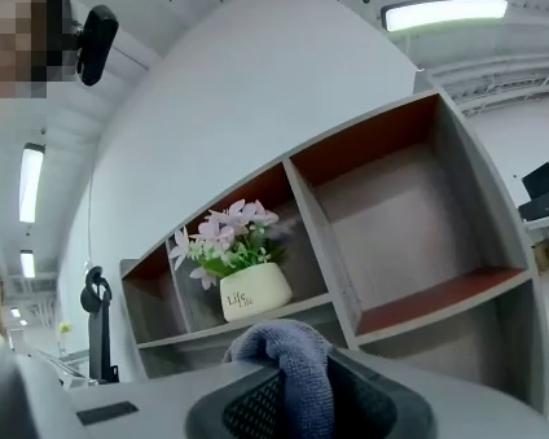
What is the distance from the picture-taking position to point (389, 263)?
0.308 m

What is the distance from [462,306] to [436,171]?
0.848ft

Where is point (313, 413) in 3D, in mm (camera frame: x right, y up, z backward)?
(13, -85, -60)

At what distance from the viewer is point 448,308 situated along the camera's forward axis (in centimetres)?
15.1

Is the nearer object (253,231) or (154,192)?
(253,231)

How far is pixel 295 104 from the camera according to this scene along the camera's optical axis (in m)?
0.482

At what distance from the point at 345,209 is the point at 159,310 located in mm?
652

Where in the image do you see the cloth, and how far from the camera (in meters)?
(299, 382), 0.064 meters

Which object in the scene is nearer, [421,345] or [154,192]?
[421,345]

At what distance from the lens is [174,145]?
2.414 ft

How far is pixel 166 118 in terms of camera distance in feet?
2.736

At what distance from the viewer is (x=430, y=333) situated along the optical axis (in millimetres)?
240

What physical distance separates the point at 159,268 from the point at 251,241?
399 millimetres

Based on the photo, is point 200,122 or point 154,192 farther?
point 154,192

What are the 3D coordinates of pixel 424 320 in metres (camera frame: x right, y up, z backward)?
(0.169, -0.113, -0.163)

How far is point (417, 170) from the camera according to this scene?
12.19 inches

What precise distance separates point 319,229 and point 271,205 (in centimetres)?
18.1

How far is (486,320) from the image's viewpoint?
0.617 feet
